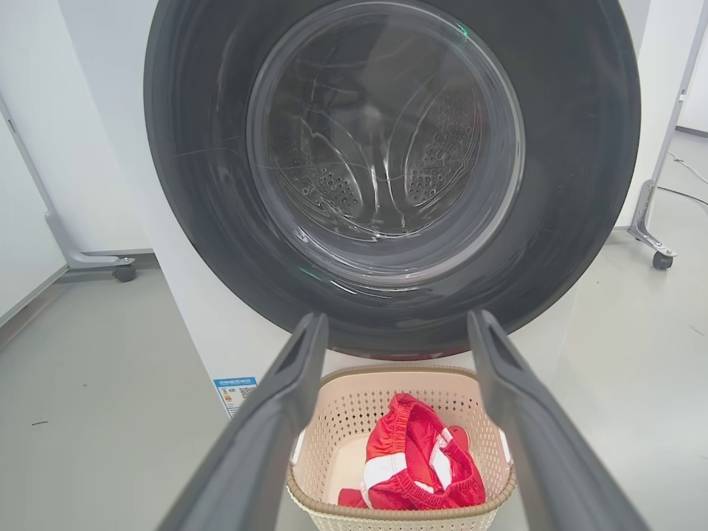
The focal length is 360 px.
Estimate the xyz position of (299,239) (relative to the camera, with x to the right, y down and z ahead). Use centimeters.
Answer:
(-6.9, -3.3, 48.6)

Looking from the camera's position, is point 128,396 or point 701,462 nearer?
point 701,462

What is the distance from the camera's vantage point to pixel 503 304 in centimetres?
40.5

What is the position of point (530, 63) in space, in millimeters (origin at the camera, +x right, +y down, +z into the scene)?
(160, -184, 310)

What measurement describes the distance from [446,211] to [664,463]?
0.52 metres

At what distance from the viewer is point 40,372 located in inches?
32.96

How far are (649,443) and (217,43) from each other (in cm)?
80.6

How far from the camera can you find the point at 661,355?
0.70m

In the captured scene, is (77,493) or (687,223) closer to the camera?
(77,493)

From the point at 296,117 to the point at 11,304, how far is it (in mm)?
967

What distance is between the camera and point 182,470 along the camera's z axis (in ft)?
1.98

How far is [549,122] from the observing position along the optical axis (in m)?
0.33

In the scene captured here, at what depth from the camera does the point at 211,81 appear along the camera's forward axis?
365 millimetres

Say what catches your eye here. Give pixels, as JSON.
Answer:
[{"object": "steel drum", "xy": [392, 162]}]

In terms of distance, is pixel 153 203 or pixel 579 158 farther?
pixel 153 203

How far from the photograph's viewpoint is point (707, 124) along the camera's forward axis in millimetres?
2488

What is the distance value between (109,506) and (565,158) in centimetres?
76.9

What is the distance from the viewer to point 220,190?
1.388 feet
